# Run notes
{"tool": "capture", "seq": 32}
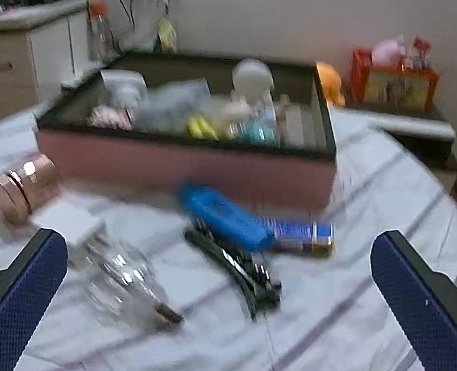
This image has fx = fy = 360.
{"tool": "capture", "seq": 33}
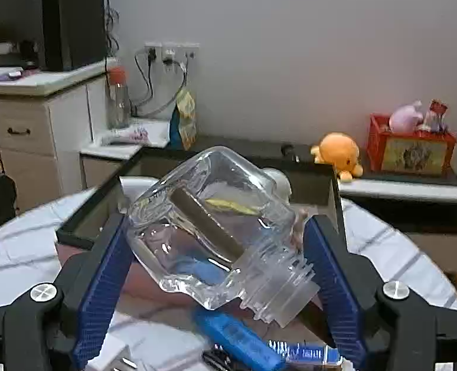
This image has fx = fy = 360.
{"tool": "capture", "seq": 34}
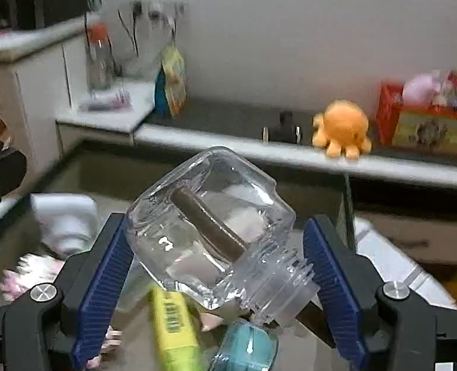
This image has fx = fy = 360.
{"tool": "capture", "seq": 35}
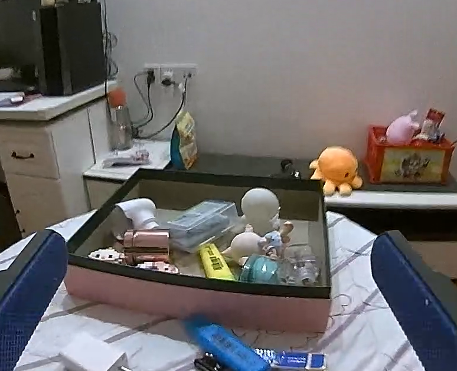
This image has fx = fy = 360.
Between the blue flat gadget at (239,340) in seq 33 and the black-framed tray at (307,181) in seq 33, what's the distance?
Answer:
27.5 cm
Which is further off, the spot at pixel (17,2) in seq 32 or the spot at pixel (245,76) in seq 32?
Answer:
The spot at pixel (17,2) in seq 32
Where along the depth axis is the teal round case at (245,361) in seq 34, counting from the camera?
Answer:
18.8 cm
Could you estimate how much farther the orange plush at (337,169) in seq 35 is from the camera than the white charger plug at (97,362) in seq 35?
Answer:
95.3 cm
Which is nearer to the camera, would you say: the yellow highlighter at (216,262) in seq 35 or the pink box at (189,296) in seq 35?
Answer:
The pink box
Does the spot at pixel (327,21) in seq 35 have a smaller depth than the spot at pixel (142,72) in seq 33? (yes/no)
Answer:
Yes
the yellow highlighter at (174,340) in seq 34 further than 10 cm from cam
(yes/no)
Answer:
Yes
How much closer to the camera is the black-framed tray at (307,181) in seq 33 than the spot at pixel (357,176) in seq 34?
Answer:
51.9 cm
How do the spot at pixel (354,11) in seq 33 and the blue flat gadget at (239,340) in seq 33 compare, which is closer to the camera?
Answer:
The blue flat gadget at (239,340) in seq 33
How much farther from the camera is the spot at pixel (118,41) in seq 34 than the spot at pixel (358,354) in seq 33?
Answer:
125.0 cm
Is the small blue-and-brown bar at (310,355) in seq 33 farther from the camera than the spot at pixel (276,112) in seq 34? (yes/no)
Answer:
No
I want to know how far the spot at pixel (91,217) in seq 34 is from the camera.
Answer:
29.4 cm
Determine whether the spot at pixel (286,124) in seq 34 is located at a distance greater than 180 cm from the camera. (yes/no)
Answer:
No
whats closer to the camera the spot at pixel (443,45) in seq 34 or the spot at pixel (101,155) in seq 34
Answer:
The spot at pixel (101,155) in seq 34
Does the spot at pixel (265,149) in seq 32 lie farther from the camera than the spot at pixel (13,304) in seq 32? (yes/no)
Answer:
Yes
